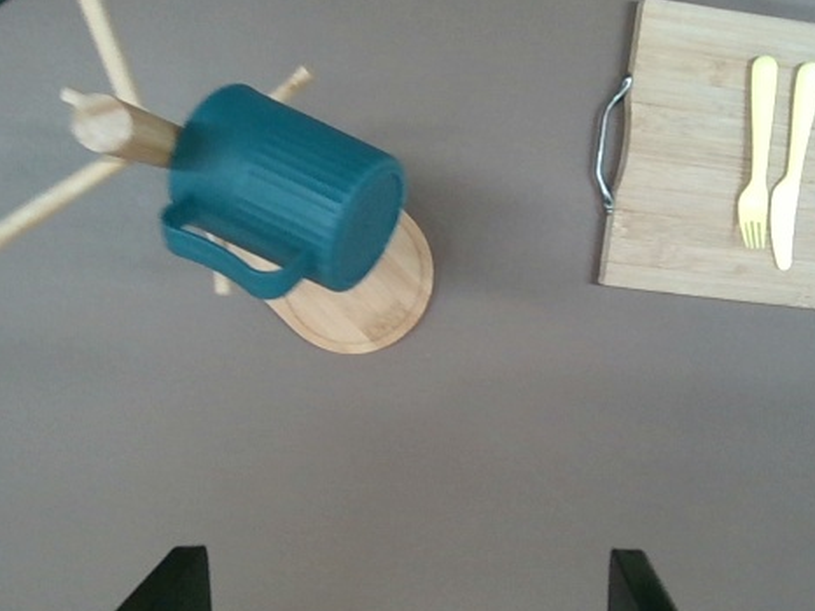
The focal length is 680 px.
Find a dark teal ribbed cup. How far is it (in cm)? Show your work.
Position in the image: (264, 177)
Edges: (174, 154), (381, 253)
Size in pixels = sqrt((381 - 174)^2 + (253 - 154)^2) = 229 px
Actual size: about 11.5 cm
Distance = focal length * actual size / size in pixels = 680 * 11.5 / 229 = 34.1 cm
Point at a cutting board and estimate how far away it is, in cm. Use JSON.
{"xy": [674, 238], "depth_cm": 58.9}
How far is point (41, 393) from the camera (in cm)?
58.0
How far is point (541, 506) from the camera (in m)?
0.63
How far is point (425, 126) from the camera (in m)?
0.57
